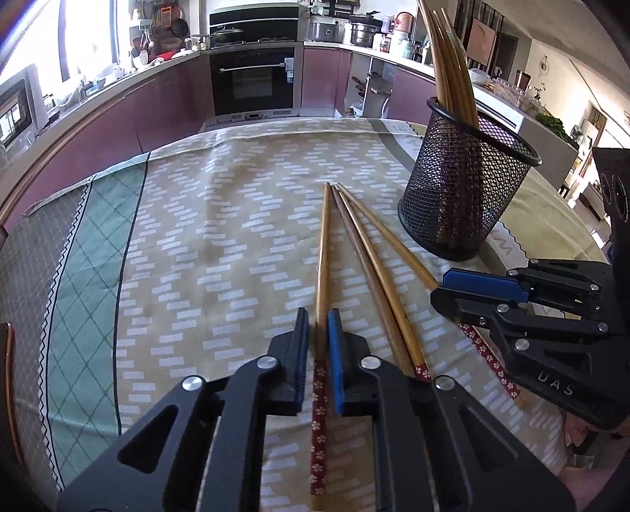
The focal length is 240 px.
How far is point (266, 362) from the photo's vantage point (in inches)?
2.96

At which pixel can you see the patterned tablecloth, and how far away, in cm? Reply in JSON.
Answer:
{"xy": [221, 236], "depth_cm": 16.2}

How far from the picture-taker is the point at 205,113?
182.5 cm

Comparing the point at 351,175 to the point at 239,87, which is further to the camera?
the point at 239,87

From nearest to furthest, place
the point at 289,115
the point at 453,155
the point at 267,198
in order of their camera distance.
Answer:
the point at 453,155 < the point at 267,198 < the point at 289,115

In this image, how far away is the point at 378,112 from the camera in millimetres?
1443

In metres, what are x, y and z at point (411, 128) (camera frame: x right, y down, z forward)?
(0.137, -0.183, 0.298)

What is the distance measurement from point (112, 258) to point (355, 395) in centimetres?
19.1

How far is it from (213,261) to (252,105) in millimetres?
2347

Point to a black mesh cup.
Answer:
(465, 196)

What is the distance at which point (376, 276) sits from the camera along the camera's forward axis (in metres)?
0.15

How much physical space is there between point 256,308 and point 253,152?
163 millimetres

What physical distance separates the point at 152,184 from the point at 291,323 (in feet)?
0.63

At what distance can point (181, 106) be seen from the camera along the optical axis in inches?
49.65

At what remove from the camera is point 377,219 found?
0.18m

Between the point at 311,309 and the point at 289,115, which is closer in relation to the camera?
the point at 311,309

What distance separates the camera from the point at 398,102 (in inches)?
42.39

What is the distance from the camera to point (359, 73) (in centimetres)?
146.3

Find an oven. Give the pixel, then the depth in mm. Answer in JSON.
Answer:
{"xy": [252, 79], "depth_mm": 1710}

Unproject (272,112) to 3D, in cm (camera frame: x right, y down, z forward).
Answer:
(-43.0, -137.5, 202.9)
